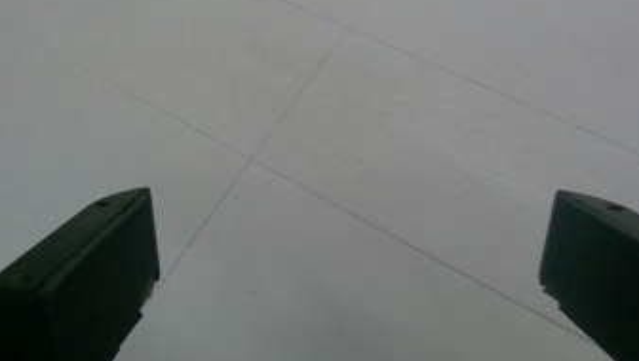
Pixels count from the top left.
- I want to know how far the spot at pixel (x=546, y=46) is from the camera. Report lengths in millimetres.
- approx. 221 millimeters
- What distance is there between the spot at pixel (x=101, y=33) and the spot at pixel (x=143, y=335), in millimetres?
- approx. 162 millimeters
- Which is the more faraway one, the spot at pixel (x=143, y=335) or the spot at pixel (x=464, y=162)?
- the spot at pixel (x=464, y=162)
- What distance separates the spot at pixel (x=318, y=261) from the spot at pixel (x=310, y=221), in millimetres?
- approx. 18 millimeters
